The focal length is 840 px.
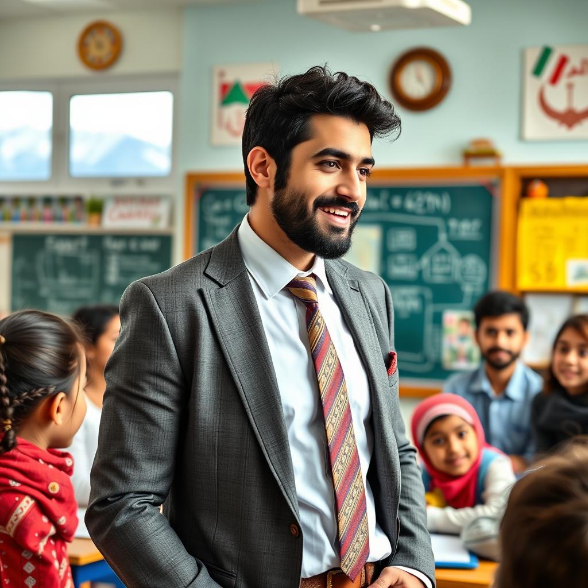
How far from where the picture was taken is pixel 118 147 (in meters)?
5.46

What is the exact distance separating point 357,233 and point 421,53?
1.05 m

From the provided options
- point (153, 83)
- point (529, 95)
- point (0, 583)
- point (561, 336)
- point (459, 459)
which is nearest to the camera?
point (0, 583)

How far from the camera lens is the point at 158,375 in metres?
1.39

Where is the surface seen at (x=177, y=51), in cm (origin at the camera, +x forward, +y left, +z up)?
(523, 73, 151)

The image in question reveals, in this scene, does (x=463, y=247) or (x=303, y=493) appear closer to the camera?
(x=303, y=493)

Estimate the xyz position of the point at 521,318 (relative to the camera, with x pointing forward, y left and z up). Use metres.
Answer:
(3.71, -1.00, -0.11)

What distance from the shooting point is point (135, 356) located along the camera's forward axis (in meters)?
1.40

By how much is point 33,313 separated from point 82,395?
0.72ft

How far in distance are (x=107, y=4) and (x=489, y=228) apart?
271cm

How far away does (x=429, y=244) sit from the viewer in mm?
4738

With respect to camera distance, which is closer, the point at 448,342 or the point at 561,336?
the point at 561,336

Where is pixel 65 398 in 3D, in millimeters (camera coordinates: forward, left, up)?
(1841, 499, -228)

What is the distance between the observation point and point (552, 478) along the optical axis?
3.01 feet

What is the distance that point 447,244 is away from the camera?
470cm

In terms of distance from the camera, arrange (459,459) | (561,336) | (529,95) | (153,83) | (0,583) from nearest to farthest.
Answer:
1. (0,583)
2. (459,459)
3. (561,336)
4. (529,95)
5. (153,83)

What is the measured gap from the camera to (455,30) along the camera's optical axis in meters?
4.61

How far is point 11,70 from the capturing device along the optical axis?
18.7 ft

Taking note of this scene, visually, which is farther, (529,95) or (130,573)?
(529,95)

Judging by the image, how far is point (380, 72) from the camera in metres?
4.77

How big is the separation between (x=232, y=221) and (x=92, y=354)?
1.96 meters

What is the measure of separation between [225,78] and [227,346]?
3913mm

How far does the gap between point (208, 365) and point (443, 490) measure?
1.60 meters
